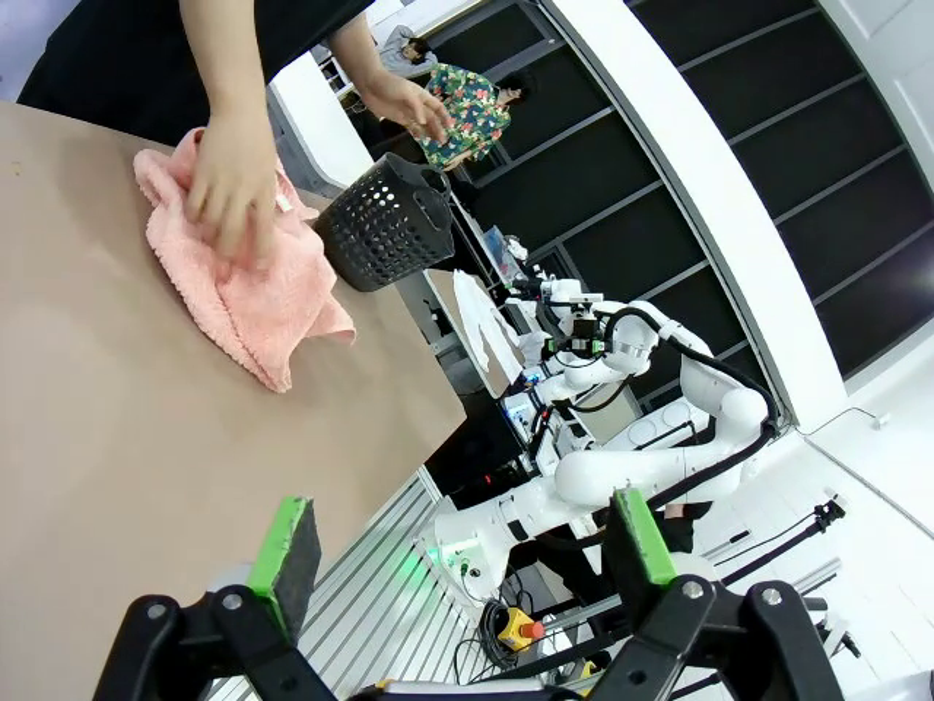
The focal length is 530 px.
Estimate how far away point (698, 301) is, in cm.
461.8
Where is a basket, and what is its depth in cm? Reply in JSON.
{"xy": [384, 230], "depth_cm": 93.0}
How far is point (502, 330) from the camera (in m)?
2.89
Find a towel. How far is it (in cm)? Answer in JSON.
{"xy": [257, 313], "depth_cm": 60.5}
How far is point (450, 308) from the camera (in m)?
2.15
